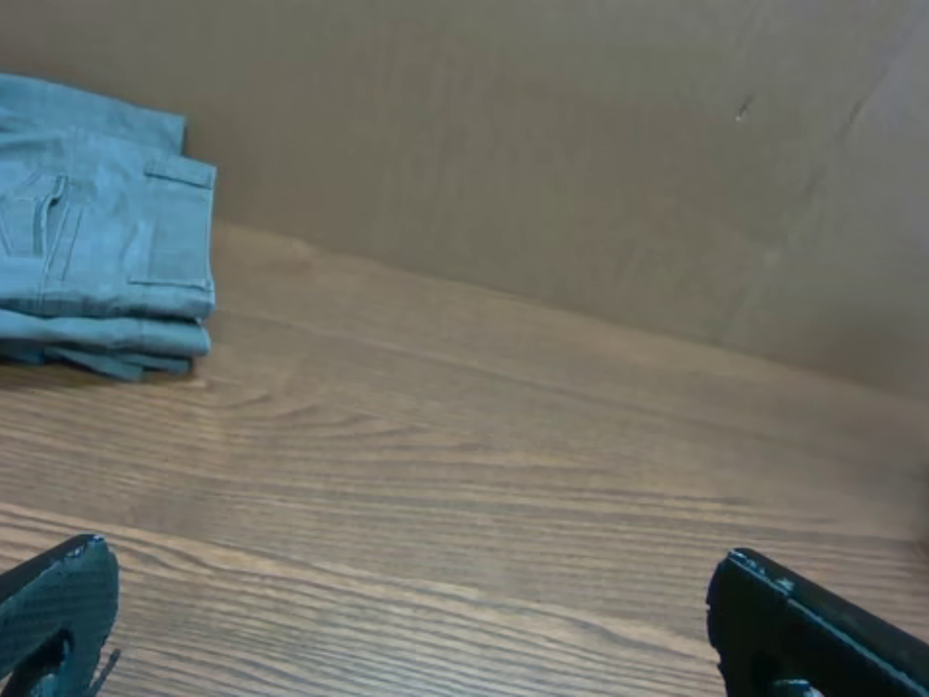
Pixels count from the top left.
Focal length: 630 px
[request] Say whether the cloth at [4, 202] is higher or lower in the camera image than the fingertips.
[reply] Higher
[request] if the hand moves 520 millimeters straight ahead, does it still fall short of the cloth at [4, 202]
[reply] No
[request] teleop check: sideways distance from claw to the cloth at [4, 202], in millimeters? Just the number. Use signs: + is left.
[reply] +254
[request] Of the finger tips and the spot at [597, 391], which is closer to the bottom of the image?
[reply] The finger tips
